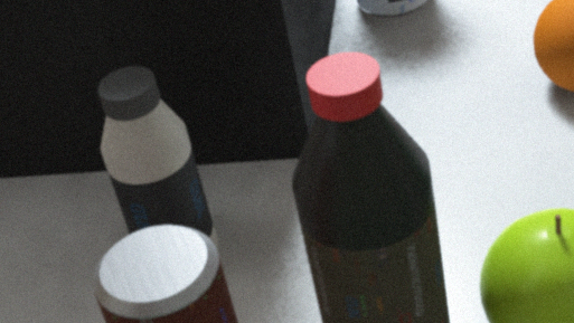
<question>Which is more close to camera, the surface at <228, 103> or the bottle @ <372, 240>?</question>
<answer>bottle @ <372, 240></answer>
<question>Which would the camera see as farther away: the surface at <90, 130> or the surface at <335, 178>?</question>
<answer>surface at <90, 130></answer>
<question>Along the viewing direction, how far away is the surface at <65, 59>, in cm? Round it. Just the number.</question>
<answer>72</answer>
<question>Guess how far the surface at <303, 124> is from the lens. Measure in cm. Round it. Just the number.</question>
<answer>73</answer>
